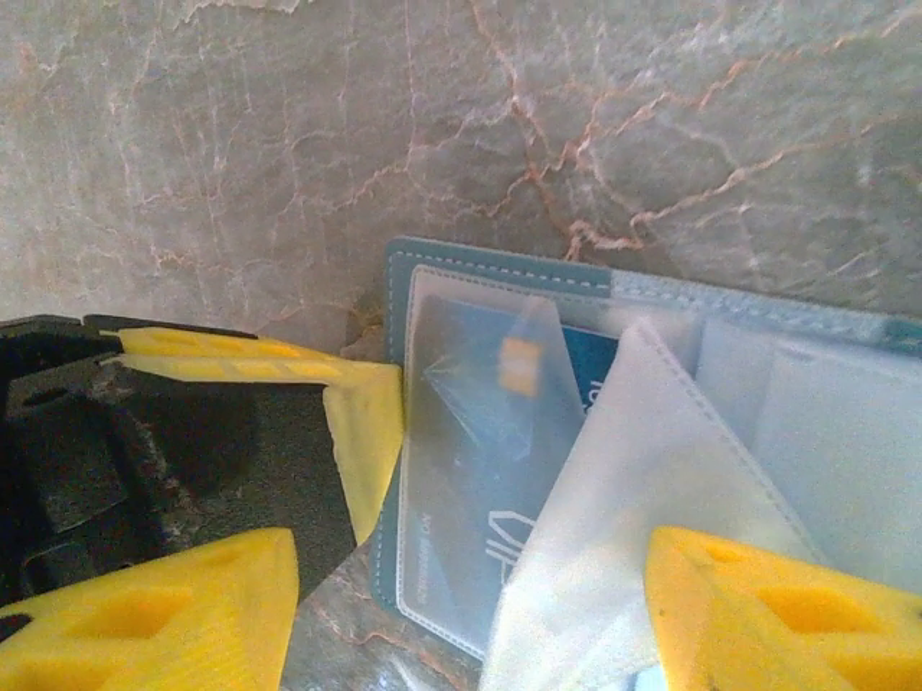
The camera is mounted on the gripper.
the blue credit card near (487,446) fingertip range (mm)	41
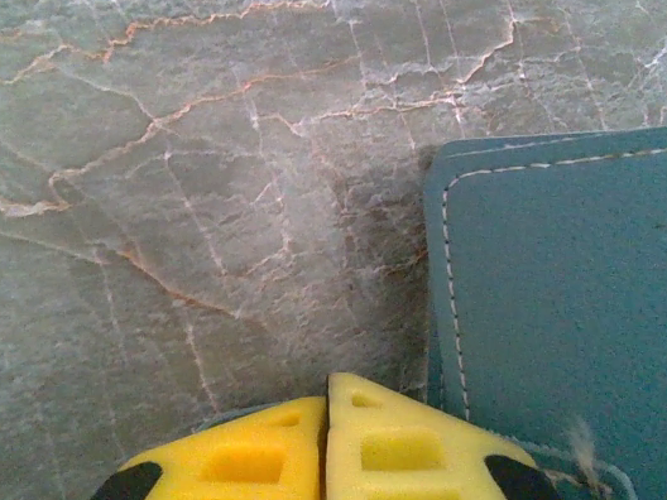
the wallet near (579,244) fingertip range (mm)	53
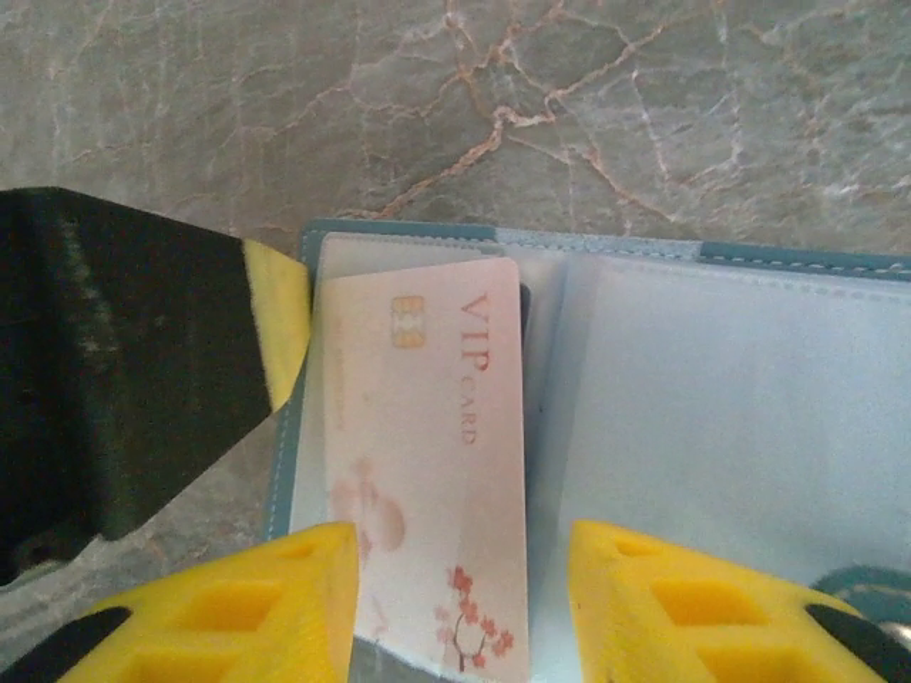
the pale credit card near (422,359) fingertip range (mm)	42
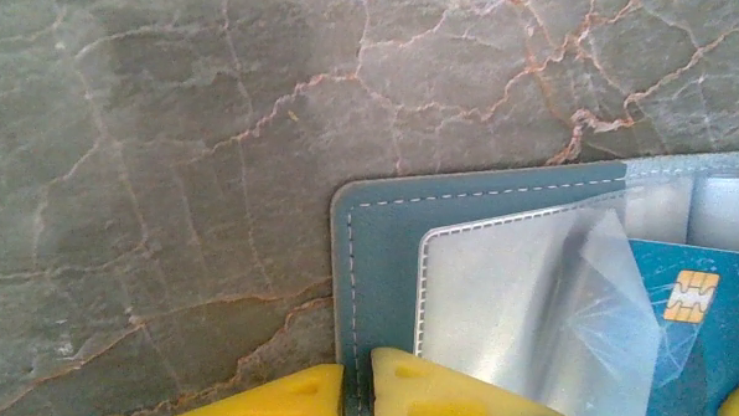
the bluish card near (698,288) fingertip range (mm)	70
